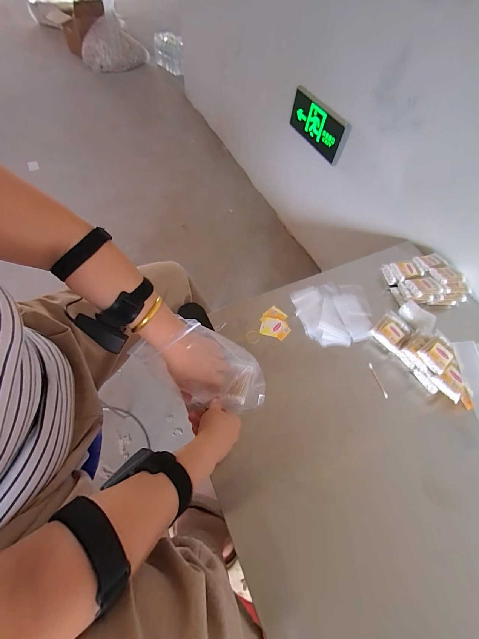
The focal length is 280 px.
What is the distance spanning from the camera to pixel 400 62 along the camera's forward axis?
0.60m

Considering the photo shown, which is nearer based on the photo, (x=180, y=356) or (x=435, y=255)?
(x=180, y=356)

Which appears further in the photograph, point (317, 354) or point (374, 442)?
point (317, 354)

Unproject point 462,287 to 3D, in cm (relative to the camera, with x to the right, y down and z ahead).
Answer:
(55.9, -8.7, 67.0)

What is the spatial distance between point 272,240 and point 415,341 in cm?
93.1

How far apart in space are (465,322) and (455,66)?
635 mm

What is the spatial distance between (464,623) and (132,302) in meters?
0.64

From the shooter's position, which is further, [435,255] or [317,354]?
[435,255]

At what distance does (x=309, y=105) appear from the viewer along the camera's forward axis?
926 millimetres

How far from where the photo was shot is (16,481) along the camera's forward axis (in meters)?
0.34

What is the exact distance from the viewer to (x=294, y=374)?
0.60 m

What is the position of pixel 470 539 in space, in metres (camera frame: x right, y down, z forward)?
(0.365, 0.337, 0.479)

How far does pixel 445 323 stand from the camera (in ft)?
2.49

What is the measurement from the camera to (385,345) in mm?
623

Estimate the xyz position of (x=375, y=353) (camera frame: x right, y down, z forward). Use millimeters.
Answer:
(310, 69, 637)

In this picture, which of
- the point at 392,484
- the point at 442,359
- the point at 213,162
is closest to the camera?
the point at 392,484

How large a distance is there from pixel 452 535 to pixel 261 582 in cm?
30.7

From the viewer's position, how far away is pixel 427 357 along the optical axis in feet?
1.86

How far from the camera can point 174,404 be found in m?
0.99

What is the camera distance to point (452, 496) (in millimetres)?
513

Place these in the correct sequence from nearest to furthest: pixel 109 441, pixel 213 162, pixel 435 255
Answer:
1. pixel 435 255
2. pixel 109 441
3. pixel 213 162

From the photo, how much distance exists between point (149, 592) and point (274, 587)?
25.0cm

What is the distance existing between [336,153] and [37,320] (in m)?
1.02
